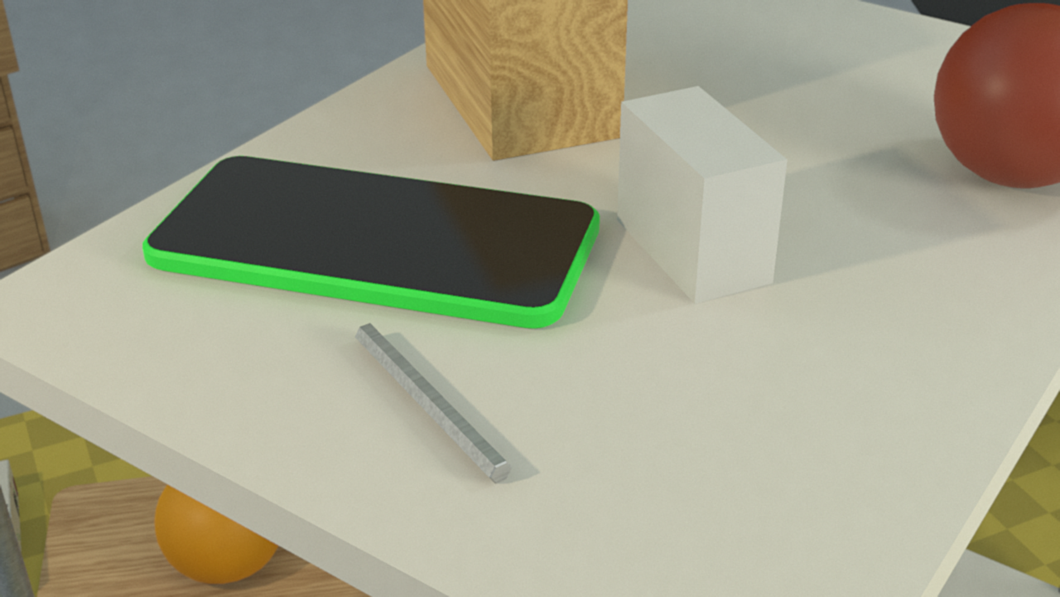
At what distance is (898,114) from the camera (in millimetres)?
556

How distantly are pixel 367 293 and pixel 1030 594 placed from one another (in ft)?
1.563

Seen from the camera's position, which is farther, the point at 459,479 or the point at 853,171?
the point at 853,171

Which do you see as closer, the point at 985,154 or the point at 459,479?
the point at 459,479

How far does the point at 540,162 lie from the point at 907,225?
0.139 m

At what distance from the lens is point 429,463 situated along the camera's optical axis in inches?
15.11

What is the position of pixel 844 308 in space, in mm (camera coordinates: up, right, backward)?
(-3, 102, -444)

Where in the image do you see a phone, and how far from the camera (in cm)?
[379,240], 46.5 cm

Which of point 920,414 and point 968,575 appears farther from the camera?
point 968,575

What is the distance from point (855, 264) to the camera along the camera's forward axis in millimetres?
466

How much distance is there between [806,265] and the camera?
1.527 ft

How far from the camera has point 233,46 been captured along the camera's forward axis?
2964mm

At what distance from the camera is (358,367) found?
1.378 ft

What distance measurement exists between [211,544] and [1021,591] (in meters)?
0.444

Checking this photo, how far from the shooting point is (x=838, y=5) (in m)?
0.649

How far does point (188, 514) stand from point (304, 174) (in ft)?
1.011

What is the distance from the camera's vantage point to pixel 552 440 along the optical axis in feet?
1.284

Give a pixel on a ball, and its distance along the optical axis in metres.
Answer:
(1004, 96), 0.468 metres

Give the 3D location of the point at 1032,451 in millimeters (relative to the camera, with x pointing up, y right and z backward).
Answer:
(-98, 321, -872)
